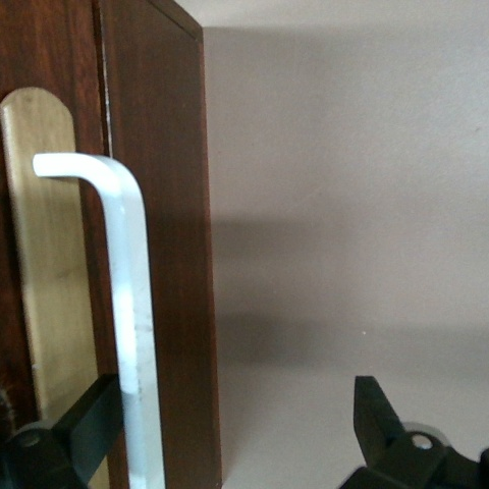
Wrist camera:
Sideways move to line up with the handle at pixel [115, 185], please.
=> It's 1.4 in left.
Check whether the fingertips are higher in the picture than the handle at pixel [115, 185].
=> No.
